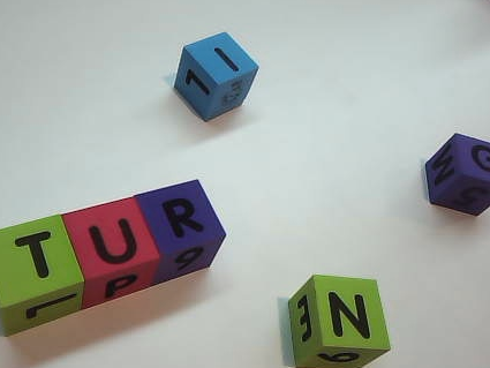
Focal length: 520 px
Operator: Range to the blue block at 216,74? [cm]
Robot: Roughly 45.7 cm from the viewpoint.
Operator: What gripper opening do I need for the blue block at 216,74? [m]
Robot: Something like 0.069 m.
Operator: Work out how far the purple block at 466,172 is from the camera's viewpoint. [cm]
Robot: Approximately 47.0 cm.
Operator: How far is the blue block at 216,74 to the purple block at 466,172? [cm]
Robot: Straight line: 24.0 cm.
